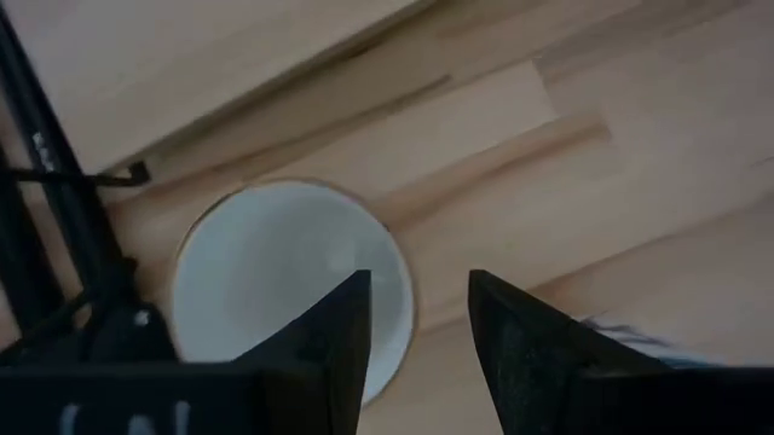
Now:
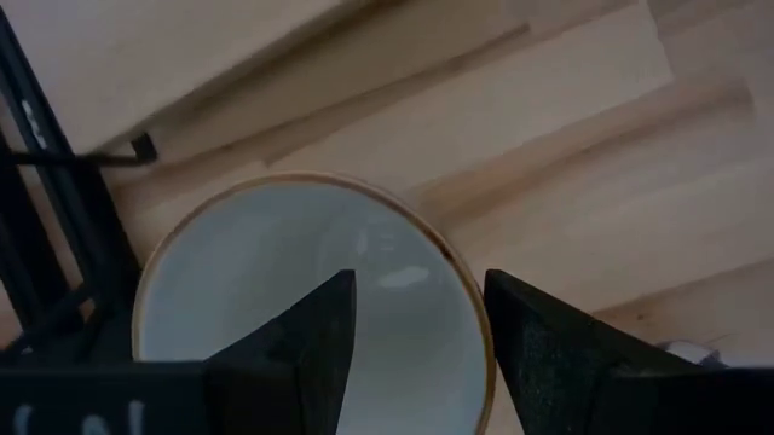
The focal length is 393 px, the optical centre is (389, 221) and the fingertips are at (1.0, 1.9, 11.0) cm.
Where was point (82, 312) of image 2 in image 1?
[76, 318]
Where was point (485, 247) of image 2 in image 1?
[424, 246]
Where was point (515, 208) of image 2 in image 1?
[447, 215]
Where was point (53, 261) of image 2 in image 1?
[52, 272]
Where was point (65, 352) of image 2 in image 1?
[70, 352]
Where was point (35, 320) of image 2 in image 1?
[33, 326]
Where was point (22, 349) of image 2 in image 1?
[21, 351]
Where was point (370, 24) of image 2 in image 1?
[331, 72]
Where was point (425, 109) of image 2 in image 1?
[373, 138]
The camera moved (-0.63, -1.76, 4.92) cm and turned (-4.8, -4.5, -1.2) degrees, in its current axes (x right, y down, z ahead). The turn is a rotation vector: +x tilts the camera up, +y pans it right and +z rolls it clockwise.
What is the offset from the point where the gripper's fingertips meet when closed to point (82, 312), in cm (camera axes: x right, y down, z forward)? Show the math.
Same point in image 1: (76, 318)
Lens distortion: small
Corrected for the turn = (76, 318) rotated by (4.8, 4.5, 1.2) degrees = (126, 274)
Shift in x = 126 - 82 = 44 px
Pixels from centre = 126 - 389 = -263 px
Depth = (focal length * move right - pixels from centre * move ahead) / shift = (393 * (-0.63) - (-263) * 4.92) / 44 = (-247.59 - (-1293.96)) / 44 = 1046.37 / 44 = 23.8 cm
Right of the camera ~ -18.9 cm
Down from the camera ~ 5.6 cm
From the fingertips = (right, down, depth) - fingertips = (-18.9, 5.6, 23.8) - (1.0, 1.9, 11.0) = (-19.9, 3.7, 12.8) cm
Between the fingers? no
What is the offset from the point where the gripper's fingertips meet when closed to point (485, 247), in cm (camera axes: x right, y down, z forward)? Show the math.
Same point in image 1: (424, 246)
Lens distortion: small
Corrected for the turn = (424, 246) rotated by (4.8, 4.5, 1.2) degrees = (455, 214)
Shift in y = 214 - 247 = -33 px
Pixels from centre = 214 - 221 = -7 px
Depth = (focal length * move down - pixels from centre * move ahead) / shift = (393 * (-1.76) - (-7) * 4.92) / (-33) = (-691.68 - (-34.44)) / (-33) = -657.24 / (-33) = 19.9 cm
Right of the camera = (x - centre x) * depth / focal length = (485 - 389) * 19.9 / 393 = 4.9 cm
Down from the camera = (y - centre y) * depth / focal length = (247 - 221) * 19.9 / 393 = 1.3 cm
From the fingertips = (right, down, depth) - fingertips = (4.9, 1.3, 19.9) - (1.0, 1.9, 11.0) = (3.9, -0.6, 8.9) cm
Between the fingers? no
